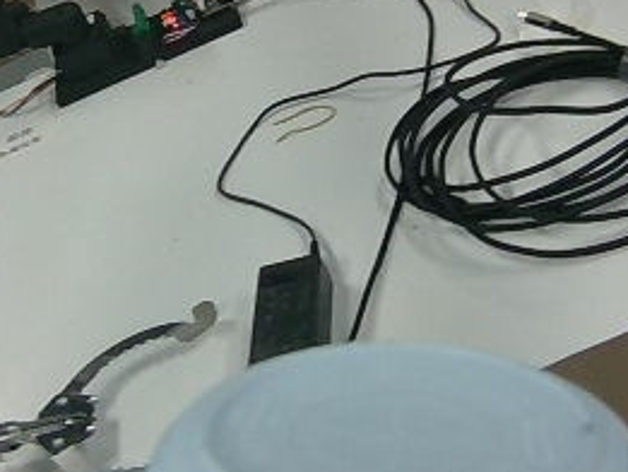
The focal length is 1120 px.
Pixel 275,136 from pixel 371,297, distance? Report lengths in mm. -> Pixel 371,297 lies at a distance from pixel 275,136 of about 226 mm.
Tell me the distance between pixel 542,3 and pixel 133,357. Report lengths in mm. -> Pixel 542,3 and pixel 133,357 sit about 436 mm from each other.
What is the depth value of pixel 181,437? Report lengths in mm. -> Pixel 181,437 has a depth from the camera of 124 mm.
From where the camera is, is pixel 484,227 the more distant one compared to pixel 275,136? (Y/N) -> N
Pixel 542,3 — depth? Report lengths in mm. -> The range from the camera to pixel 542,3 is 911 mm.
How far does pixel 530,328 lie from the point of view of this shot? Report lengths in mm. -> Seen from the camera, pixel 530,328 lies at a depth of 673 mm.
